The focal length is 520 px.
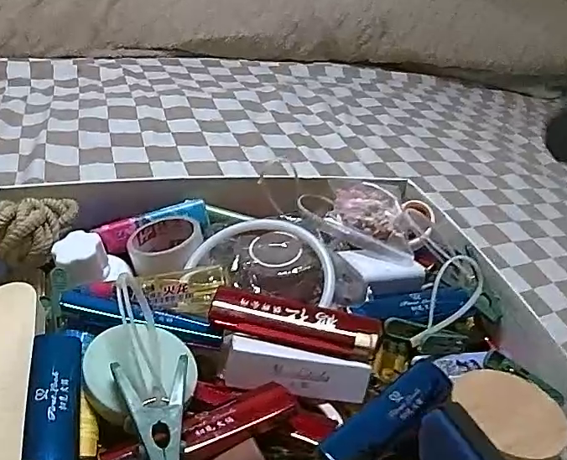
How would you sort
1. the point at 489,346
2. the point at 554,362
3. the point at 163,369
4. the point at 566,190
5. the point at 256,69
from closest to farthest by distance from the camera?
the point at 163,369 < the point at 554,362 < the point at 489,346 < the point at 566,190 < the point at 256,69

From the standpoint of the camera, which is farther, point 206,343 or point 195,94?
point 195,94

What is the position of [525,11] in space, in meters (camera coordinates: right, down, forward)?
(0.663, -0.580, 1.181)

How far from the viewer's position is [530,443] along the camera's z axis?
200 mm

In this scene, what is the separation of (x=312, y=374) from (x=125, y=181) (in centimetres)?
18.0

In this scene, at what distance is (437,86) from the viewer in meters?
1.05

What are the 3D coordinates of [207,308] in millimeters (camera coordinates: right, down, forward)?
(-36, 38, 242)

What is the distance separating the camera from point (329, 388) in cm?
22.6

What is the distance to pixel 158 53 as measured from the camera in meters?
0.90

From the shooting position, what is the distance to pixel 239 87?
82.8cm

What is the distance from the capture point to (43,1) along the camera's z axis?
80.0 cm

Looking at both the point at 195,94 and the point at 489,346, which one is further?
the point at 195,94

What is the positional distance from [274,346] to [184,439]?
0.06m

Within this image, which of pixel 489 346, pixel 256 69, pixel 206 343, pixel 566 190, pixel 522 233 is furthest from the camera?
pixel 256 69

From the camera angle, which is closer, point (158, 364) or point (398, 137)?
point (158, 364)

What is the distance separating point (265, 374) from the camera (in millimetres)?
220

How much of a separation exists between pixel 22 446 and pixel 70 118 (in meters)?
0.54

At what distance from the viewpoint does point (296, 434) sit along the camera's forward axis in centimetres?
20.1

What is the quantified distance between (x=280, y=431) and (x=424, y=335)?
0.09m

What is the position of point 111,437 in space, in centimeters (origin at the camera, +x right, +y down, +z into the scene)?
(-6.7, 8.4, 18.7)

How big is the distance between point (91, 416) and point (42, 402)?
2.1 cm

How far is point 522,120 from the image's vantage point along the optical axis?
998 mm

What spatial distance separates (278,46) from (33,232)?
795 mm
